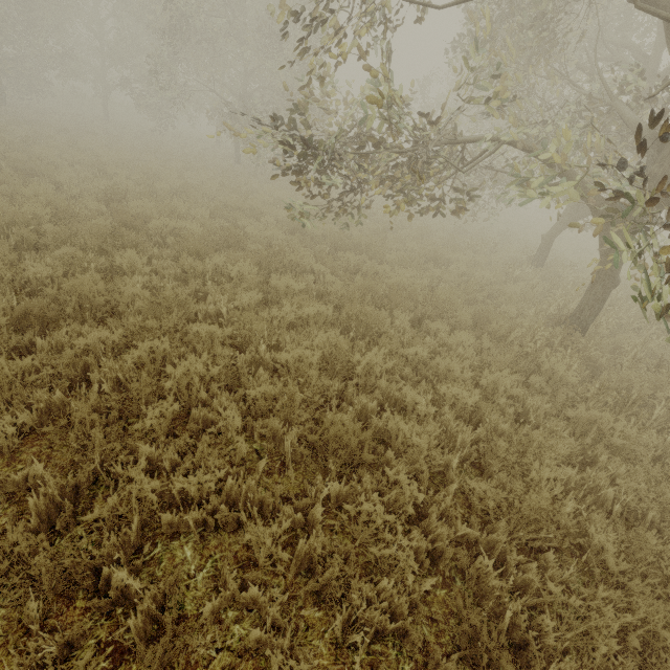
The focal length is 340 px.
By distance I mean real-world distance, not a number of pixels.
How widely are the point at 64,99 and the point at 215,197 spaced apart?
2992 cm

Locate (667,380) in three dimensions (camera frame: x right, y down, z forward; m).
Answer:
(5.51, 0.75, 5.55)

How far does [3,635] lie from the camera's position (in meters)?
2.10

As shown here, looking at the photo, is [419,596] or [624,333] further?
[624,333]

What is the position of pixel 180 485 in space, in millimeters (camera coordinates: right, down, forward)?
(-1254, 1220, 2721)

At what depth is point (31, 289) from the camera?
506 centimetres

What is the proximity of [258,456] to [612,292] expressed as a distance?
37.3 feet

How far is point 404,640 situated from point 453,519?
1.03 metres

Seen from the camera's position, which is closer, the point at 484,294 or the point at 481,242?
the point at 484,294

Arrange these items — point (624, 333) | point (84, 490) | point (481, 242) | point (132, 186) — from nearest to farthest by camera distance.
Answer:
point (84, 490)
point (624, 333)
point (132, 186)
point (481, 242)

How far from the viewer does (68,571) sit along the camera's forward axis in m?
2.21

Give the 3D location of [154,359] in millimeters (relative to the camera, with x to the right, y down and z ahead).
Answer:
(-2373, 323, 4402)

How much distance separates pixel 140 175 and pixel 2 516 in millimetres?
12147

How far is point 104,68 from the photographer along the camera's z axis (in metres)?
24.2

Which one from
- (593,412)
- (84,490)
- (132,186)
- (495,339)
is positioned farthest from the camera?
(132,186)

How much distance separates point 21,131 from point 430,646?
21.7 metres

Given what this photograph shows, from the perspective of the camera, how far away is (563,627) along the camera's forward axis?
257 cm

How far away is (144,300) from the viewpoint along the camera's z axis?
16.4 feet

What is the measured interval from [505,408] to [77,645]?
4797 millimetres

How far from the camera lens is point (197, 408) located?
3754mm

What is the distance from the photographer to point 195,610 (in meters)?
2.38

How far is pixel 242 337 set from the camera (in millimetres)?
5008
